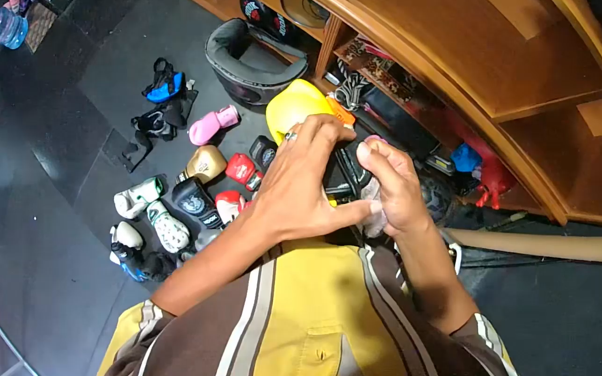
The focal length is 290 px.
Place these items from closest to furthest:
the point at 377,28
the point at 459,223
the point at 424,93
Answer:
the point at 377,28, the point at 424,93, the point at 459,223

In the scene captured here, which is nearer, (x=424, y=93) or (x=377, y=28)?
(x=377, y=28)

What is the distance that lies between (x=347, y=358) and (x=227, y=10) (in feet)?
5.025

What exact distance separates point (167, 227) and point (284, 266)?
1173 millimetres

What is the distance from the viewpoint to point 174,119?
4.387 feet

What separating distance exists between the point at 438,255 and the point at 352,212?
0.140 metres

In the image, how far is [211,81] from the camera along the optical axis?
140.4 cm

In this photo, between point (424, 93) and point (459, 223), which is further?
point (459, 223)

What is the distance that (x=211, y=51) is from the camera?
3.514ft

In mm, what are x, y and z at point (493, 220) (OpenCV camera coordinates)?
(817, 163, 1031)

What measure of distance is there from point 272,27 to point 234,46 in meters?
0.207

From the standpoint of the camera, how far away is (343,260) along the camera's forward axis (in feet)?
1.181

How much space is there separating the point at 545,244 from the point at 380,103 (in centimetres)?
90.8

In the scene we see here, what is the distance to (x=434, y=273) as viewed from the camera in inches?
12.79

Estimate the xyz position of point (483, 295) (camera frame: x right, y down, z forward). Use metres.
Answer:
(0.667, 0.427, 0.869)

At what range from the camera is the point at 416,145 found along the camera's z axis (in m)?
1.255

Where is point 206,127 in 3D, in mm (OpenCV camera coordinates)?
(-438, -268, 1249)

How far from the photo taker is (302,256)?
363 mm

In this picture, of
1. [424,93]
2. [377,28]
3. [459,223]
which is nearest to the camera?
[377,28]

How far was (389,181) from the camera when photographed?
0.972 ft

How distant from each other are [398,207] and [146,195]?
1.376m

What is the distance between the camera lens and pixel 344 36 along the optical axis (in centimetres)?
94.2
